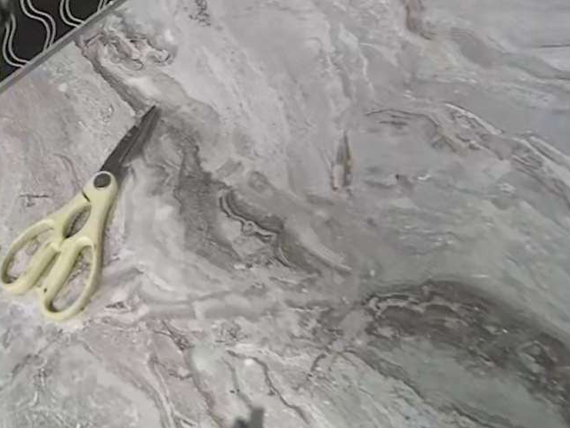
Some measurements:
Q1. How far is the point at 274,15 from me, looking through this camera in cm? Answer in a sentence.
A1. The point at 274,15 sits 57.9 centimeters from the camera.

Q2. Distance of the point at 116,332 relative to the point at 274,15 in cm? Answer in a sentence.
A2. From the point at 274,15 to the point at 116,332 it is 31.9 centimeters.

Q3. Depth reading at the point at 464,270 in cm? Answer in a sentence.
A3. The point at 464,270 is at a depth of 44.7 centimeters.

